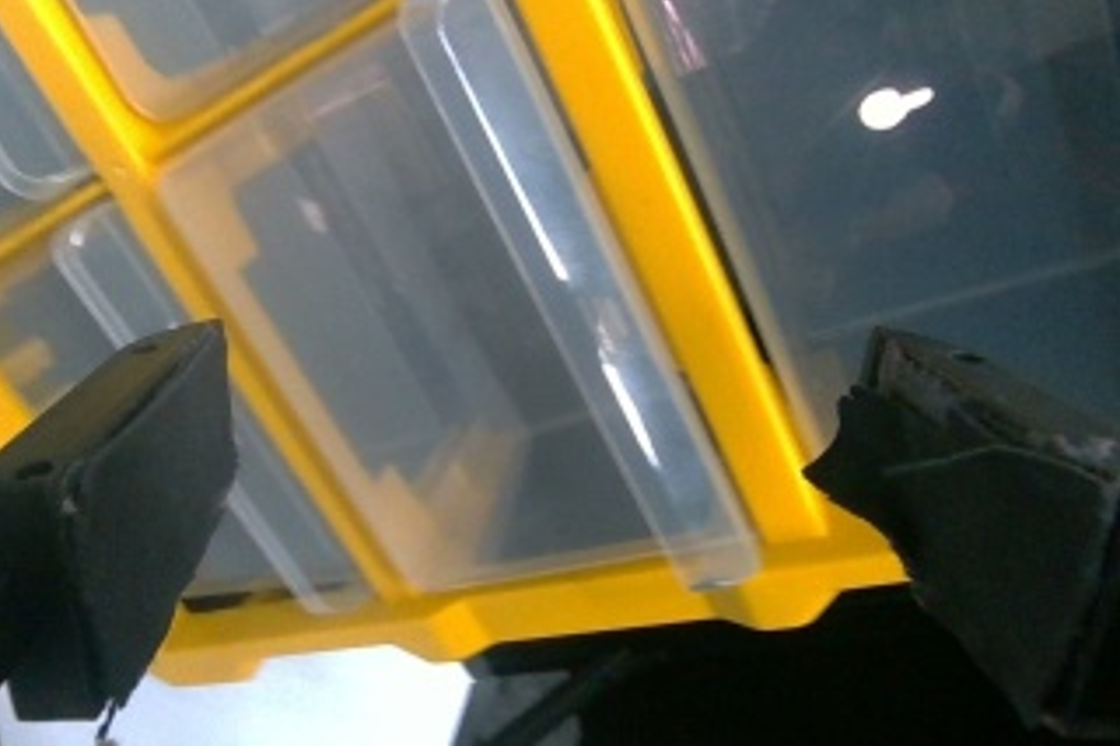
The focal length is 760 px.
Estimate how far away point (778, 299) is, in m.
0.134
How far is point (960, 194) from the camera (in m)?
0.124
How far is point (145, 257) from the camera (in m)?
0.165
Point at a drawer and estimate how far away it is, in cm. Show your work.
Location: (383, 208)
Edges: (319, 68), (552, 570)
Apparent span = sqrt((552 - 319)**2 + (570 - 68)**2) = 553 px
Real span ~ 11.5 cm
Distance from the camera = focal length * real span / apparent span = 760 * 11.5 / 553 = 15.8 cm
